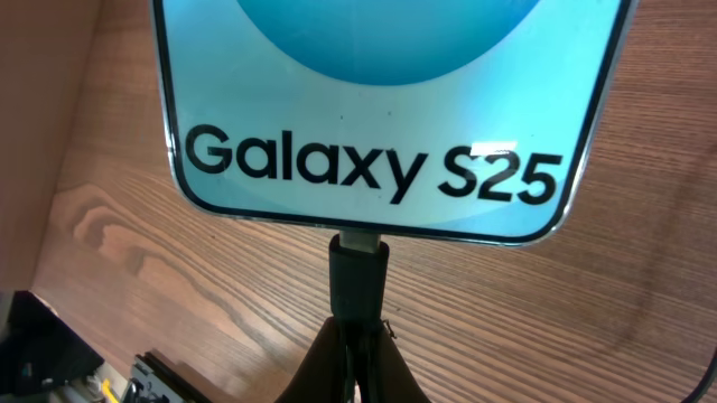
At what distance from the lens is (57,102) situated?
2.199ft

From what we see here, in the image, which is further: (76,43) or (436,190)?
(76,43)

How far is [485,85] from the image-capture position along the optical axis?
0.053 metres

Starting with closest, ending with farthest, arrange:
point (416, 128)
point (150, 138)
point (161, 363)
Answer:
point (416, 128), point (161, 363), point (150, 138)

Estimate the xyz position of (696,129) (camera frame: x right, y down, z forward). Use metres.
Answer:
(0.229, -0.048, 0.241)

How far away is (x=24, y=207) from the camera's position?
0.664 m

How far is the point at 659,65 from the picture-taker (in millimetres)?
256

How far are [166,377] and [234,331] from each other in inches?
4.57

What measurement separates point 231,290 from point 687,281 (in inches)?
16.36

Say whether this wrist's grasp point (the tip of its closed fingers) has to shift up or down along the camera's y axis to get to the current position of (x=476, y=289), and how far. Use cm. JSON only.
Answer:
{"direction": "down", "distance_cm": 3.8}

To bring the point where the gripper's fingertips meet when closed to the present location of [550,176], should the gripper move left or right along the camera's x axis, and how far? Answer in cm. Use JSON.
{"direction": "right", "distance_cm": 3.1}

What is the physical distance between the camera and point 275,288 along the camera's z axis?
0.398 meters

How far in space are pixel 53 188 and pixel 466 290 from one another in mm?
782

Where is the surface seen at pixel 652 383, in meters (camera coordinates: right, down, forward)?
(0.195, 0.120, 0.236)

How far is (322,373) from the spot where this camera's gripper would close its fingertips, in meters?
0.032

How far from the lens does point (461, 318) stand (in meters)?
0.299

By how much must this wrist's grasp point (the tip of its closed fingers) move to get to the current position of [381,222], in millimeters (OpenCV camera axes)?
(5, -31, -33)

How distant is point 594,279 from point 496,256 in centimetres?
6.7

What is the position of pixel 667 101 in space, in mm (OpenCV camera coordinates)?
(218, -69, 251)

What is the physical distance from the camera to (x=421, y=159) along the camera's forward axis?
5.7cm

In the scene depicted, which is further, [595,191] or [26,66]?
[26,66]

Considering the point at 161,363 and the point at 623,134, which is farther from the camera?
the point at 161,363

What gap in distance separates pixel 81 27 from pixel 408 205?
868 millimetres

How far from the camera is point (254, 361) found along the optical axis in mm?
400

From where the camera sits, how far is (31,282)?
0.690m

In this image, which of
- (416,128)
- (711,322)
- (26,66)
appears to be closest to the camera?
(416,128)

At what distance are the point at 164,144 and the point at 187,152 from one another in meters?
0.539
